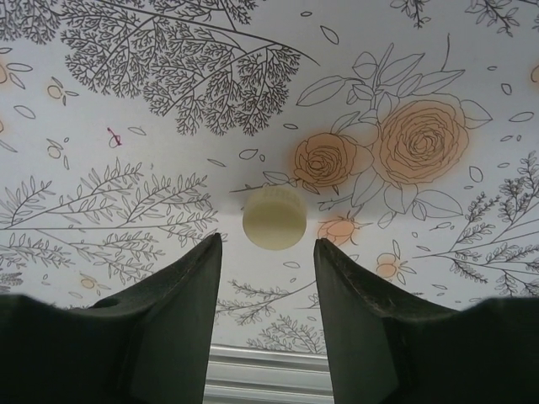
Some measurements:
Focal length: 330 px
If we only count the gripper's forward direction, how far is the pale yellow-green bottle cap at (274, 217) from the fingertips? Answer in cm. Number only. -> 0.9
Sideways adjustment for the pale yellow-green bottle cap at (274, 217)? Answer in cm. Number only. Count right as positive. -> 0.3
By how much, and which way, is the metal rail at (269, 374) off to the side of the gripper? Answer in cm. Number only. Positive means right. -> 0.1
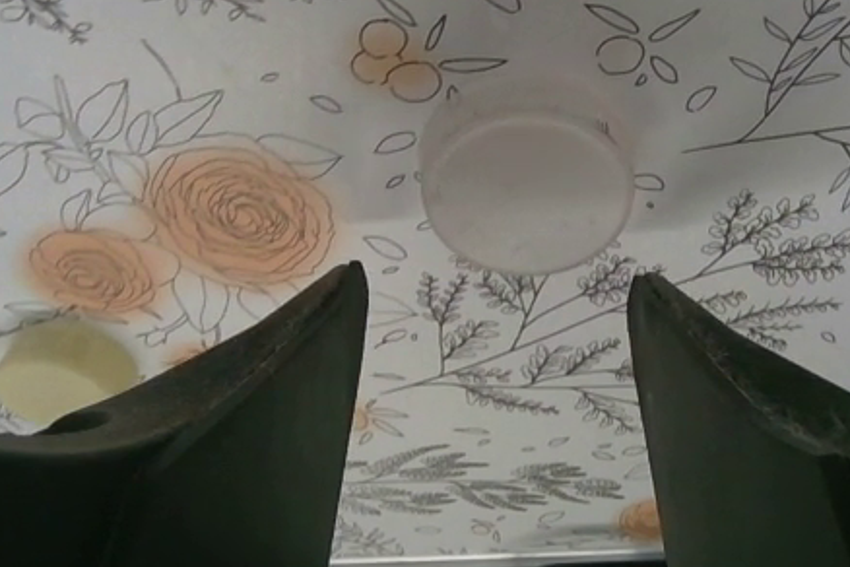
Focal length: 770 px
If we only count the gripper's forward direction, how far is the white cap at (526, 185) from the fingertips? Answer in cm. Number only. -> 0.9
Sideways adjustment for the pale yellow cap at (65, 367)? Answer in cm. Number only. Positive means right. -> -10.6
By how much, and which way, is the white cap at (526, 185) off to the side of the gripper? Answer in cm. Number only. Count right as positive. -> 0.6
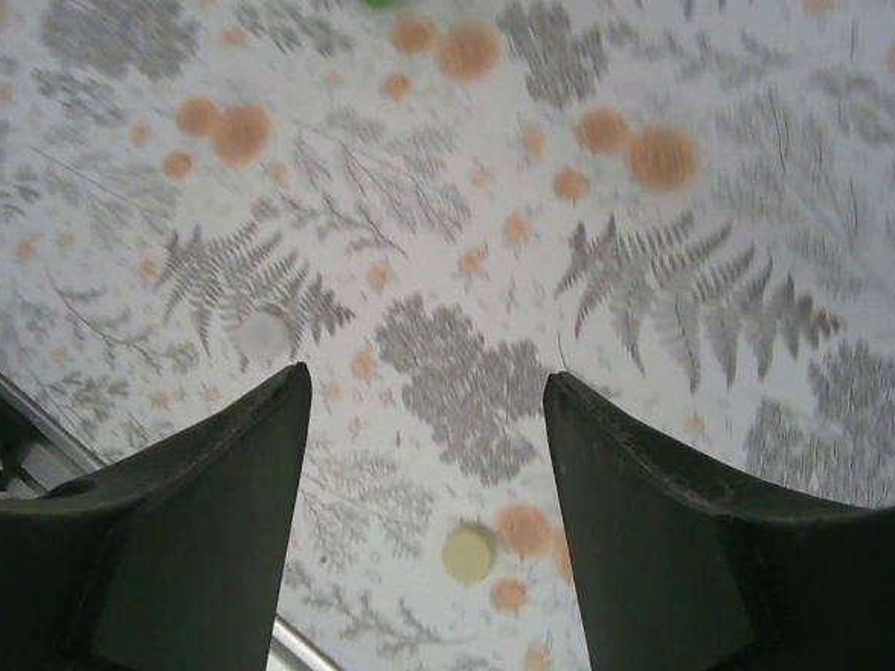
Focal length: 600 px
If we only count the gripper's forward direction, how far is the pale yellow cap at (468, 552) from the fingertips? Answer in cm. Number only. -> 3.6
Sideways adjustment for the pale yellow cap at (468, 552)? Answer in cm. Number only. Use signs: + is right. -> 2.3
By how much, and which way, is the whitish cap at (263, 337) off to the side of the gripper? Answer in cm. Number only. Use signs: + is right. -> -11.6
